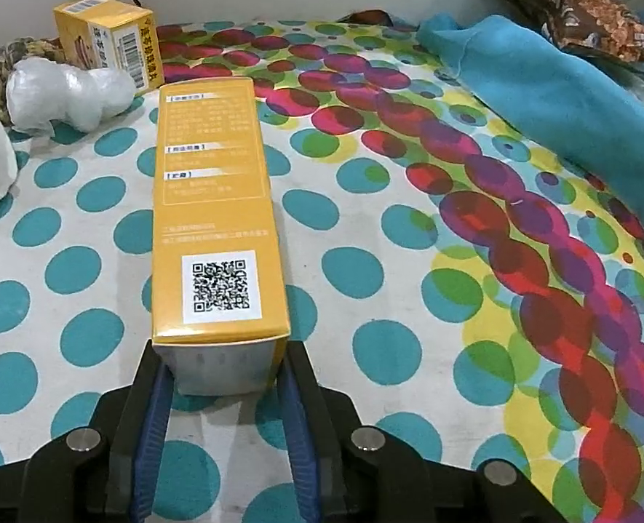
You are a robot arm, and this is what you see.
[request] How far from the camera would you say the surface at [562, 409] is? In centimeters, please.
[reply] Somewhere near 13.9cm.
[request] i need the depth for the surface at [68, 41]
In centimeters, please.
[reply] It's roughly 24.2cm from the lens.
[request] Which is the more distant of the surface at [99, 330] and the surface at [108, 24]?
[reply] The more distant is the surface at [108, 24].
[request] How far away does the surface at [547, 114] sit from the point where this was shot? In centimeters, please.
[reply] 22.7cm.
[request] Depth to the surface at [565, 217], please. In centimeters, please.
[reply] About 20.3cm from the camera.
